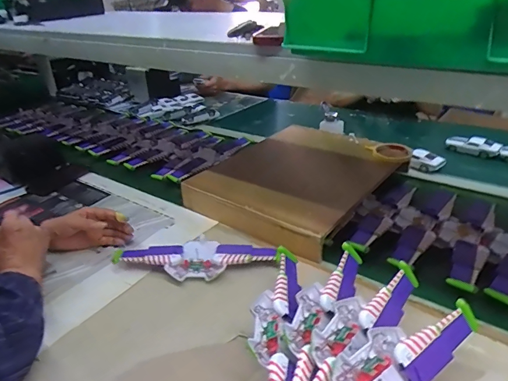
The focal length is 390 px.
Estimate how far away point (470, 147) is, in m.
1.037
